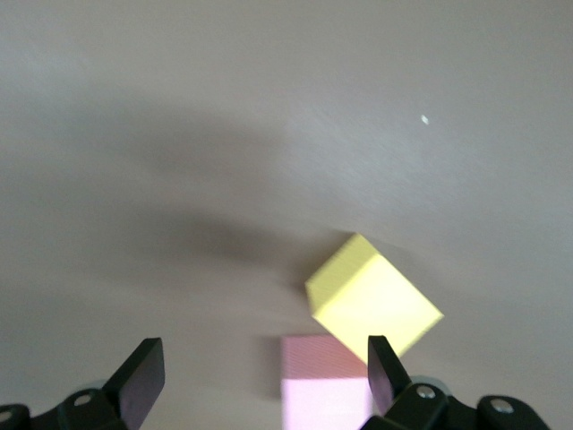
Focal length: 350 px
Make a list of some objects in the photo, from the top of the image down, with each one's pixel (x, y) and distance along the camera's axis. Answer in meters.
1. yellow cube: [357, 294]; 0.221 m
2. pink cube: [325, 386]; 0.240 m

